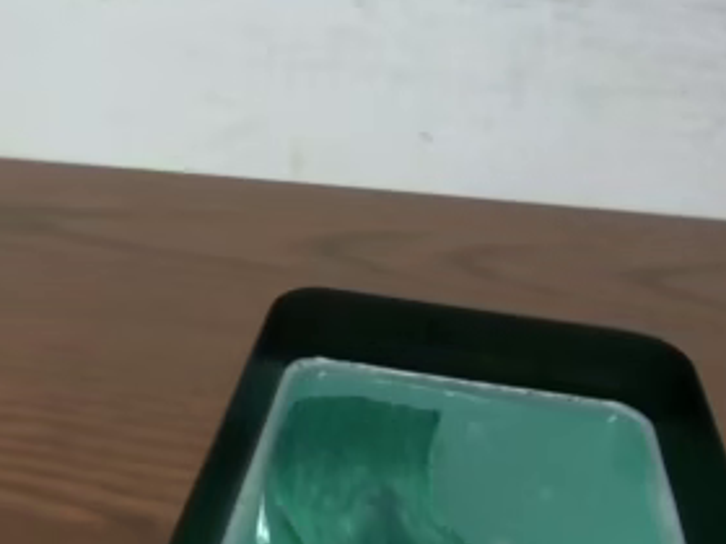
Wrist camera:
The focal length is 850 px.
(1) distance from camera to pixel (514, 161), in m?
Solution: Pixel (514, 161) sits about 0.608 m away.
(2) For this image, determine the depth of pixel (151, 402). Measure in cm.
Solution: Somewhere near 38.3 cm.
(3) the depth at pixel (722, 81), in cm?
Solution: Depth: 58.0 cm.
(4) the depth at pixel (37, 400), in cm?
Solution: Somewhere near 37.6 cm.
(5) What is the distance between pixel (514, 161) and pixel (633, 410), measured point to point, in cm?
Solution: It comes to 25.2 cm.
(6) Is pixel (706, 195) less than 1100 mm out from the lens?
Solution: Yes
